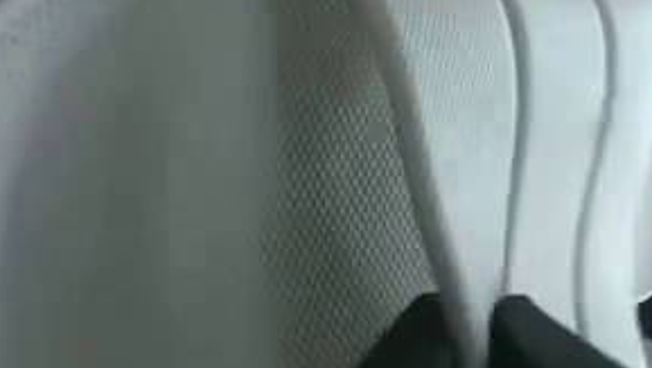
Q1. Is the camera more than 200 millimeters away from the point at 452,208?
A1. No.

Q2. Report the depth value at the point at 332,21. Give it in mm. Reply in plain English.
A2. Along the camera's viewing axis, the point at 332,21 is 107 millimeters out.

Q3. Along the viewing direction, how far away is the point at 32,143? Give it in mm. Reply in plain English.
A3. Measured from the camera, the point at 32,143 is 99 millimeters away.

Q4. How far away from the viewer does the point at 25,314 sit? Give it in mm. Reply in plain English.
A4. The camera sees the point at 25,314 at a depth of 101 millimeters.

Q5. How far is the point at 398,251 from me, looking through this camera? Give it in mm. Reply in plain English.
A5. The camera's distance to the point at 398,251 comes out to 107 millimeters.

Q6. Camera-to-point at 585,114 range? Give it in mm. Reply in plain English.
A6. Along the camera's viewing axis, the point at 585,114 is 123 millimeters out.

